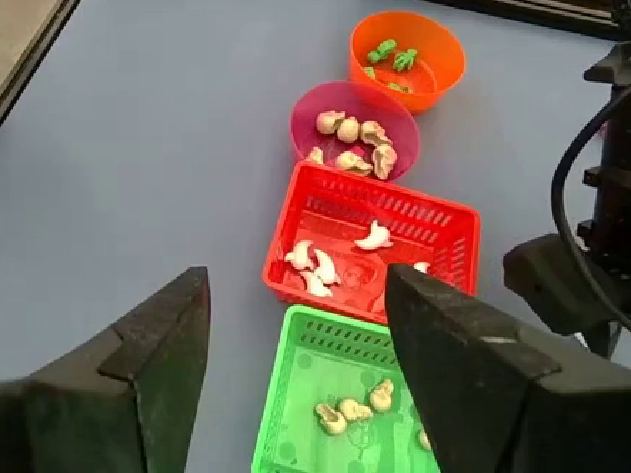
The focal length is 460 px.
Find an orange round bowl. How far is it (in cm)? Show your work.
Location: (433, 75)
Opposite edges: (354, 29), (455, 83)
Size in pixels = √((455 - 354)² + (83 - 29)²) = 115 px
Actual size ≈ 11.8 cm
Depth = focal length · actual size / size in pixels = 460 · 11.8 / 115 = 47.2 cm
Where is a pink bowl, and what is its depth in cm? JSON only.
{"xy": [366, 103], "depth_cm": 45.0}
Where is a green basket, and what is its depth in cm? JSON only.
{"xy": [334, 360], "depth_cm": 35.8}
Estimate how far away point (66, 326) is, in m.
0.359
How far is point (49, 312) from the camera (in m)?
0.364
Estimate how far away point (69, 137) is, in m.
0.443
